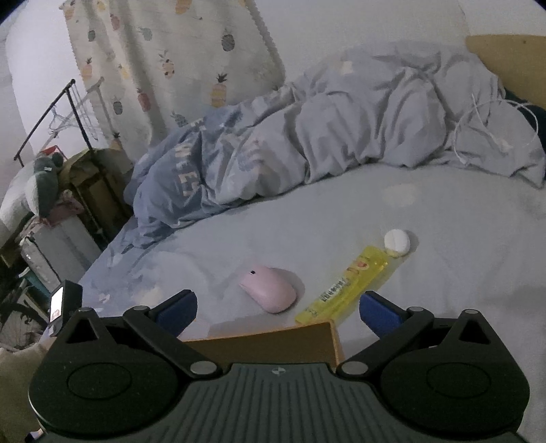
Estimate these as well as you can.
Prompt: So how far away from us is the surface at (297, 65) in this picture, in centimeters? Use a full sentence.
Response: Measured from the camera, the surface at (297, 65) is 96.7cm away.

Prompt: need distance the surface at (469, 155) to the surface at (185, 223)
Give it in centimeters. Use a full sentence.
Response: The estimated distance from the surface at (185, 223) to the surface at (469, 155) is 86.1cm.

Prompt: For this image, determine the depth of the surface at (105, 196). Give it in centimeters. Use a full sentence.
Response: The z-distance from the camera to the surface at (105, 196) is 122.0cm.

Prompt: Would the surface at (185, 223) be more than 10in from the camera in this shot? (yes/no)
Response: yes

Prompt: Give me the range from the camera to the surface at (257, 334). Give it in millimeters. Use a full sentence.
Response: The camera is separated from the surface at (257, 334) by 220mm.

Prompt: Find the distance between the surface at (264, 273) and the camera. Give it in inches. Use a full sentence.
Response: The depth of the surface at (264, 273) is 16.7in.

